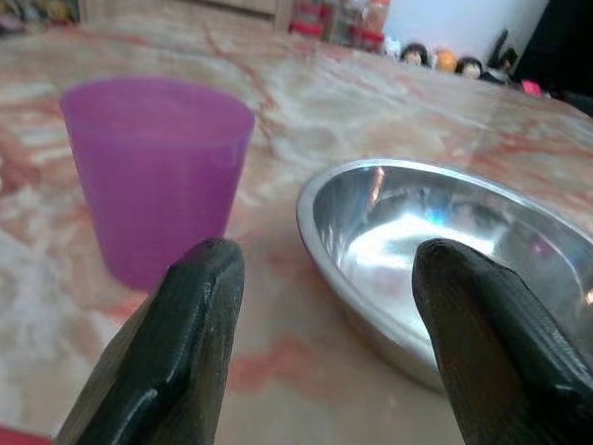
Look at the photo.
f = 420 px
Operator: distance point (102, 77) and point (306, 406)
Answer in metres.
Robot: Around 0.400 metres.
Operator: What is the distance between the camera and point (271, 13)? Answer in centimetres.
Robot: Depth: 112.2 centimetres.
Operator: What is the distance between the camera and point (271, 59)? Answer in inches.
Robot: 24.7 inches, roughly.
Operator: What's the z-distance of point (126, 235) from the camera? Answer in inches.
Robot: It's about 6.6 inches away.
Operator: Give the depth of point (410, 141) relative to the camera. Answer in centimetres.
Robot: Its depth is about 44.3 centimetres.
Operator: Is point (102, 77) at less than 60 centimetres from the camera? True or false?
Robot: true
